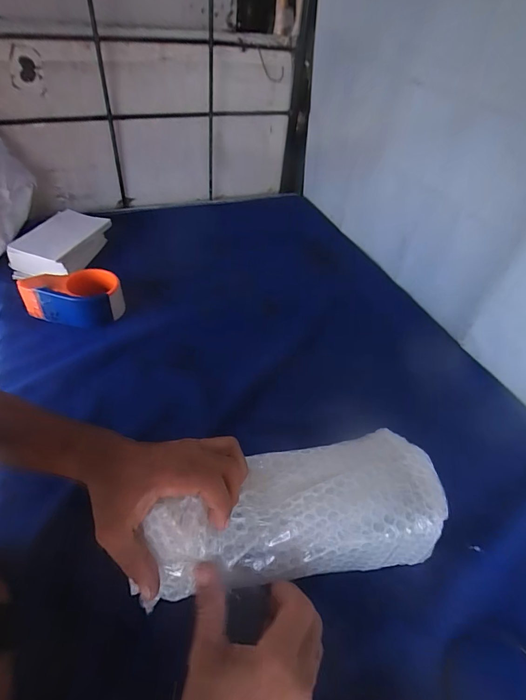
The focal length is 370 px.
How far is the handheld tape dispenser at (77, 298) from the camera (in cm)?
59.7
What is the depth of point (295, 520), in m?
0.293
